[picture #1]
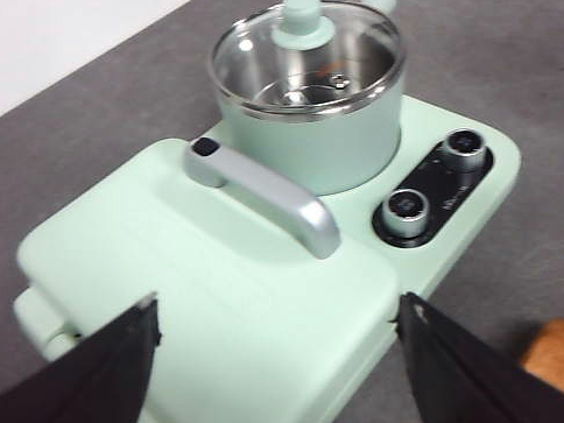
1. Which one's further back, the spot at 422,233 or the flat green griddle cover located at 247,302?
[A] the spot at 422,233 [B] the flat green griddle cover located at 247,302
A
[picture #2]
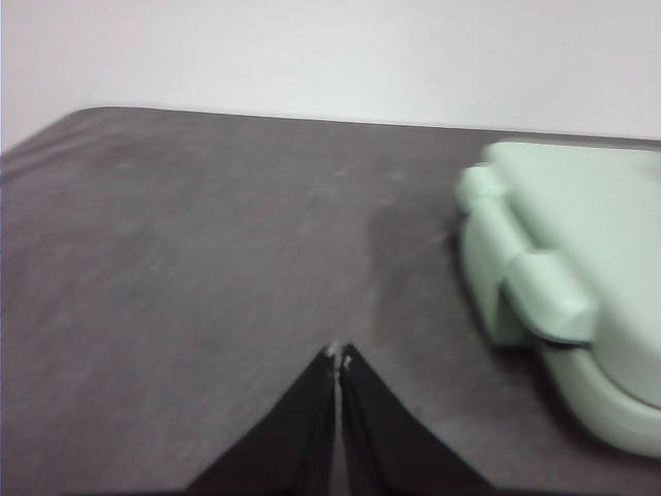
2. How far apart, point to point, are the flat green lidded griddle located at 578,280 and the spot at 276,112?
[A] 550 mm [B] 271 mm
A
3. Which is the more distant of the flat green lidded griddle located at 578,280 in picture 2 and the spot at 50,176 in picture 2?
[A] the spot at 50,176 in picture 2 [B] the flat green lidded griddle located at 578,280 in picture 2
A
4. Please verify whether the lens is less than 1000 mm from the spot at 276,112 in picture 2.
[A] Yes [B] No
A
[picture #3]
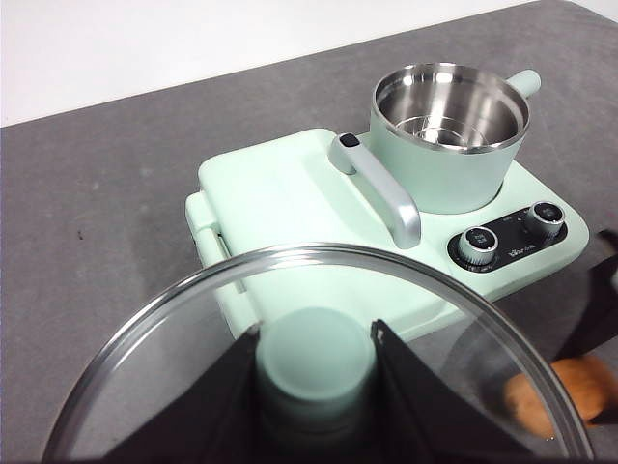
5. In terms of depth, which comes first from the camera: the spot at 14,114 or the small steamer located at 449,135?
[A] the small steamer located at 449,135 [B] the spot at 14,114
A
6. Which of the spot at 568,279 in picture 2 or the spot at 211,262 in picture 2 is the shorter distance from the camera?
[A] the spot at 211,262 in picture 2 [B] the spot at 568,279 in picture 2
B
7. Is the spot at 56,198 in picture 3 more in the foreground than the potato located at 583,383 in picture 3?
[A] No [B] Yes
A
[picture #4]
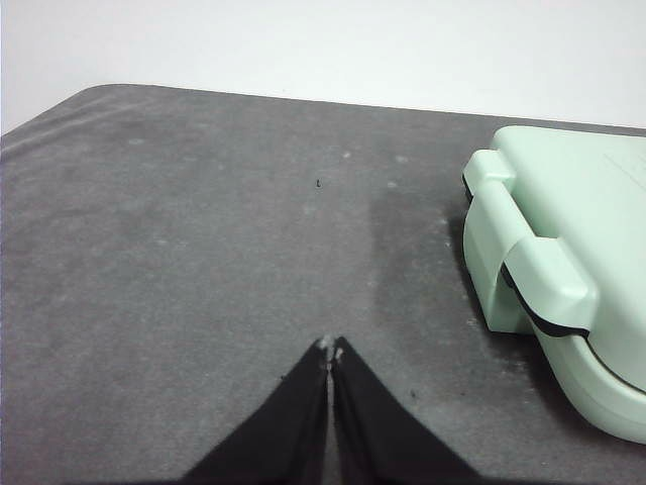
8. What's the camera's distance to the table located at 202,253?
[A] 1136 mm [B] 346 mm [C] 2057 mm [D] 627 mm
B
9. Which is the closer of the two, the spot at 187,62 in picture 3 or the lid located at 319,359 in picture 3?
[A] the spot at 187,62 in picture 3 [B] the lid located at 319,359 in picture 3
B
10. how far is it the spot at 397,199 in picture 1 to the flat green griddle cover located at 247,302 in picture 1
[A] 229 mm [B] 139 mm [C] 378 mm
B
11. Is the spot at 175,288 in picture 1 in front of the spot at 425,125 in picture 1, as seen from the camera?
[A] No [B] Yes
B
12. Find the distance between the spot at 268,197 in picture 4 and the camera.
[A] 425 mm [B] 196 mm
A
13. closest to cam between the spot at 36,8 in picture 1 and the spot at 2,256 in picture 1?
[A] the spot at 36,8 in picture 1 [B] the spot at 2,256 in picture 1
B
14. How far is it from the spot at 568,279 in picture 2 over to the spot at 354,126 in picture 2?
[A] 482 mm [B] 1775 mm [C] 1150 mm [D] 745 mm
A
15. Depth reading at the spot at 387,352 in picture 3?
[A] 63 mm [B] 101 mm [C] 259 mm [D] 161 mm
B
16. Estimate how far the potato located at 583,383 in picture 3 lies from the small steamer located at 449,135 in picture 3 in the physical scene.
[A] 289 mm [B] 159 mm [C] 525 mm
A
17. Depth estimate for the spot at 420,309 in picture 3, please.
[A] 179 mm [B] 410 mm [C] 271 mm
A
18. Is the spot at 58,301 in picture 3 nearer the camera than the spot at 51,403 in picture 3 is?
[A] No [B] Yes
A
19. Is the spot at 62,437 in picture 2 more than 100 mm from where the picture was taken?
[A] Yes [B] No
A
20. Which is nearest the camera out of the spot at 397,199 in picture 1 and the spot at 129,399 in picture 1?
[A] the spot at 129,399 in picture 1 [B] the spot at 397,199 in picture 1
A
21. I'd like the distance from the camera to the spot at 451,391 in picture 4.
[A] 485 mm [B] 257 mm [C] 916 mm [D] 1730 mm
B
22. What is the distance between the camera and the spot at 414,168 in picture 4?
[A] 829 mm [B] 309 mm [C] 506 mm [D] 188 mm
C
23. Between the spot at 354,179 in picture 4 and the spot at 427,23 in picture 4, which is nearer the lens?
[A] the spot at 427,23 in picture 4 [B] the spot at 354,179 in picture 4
B
